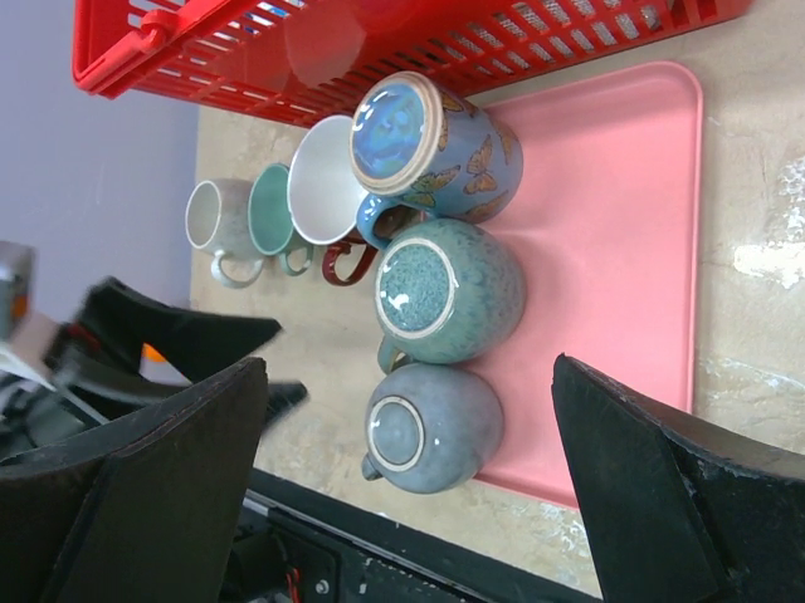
Prompt: How much lateral travel brings the tool tip in line with the handle at (216, 266)?
A) 21.3 cm right B) 21.3 cm left
Response: B

Prompt: What distance along the pointing axis separates the jaws from the rounded teal glazed mug at (448, 283)?
A) 14.2 cm B) 23.1 cm C) 8.7 cm
Response: A

Prompt: Find the left/right offset of the rounded teal glazed mug at (448, 283) relative to the tips of the gripper.
A) 2.5 cm right B) 2.5 cm left
Response: A

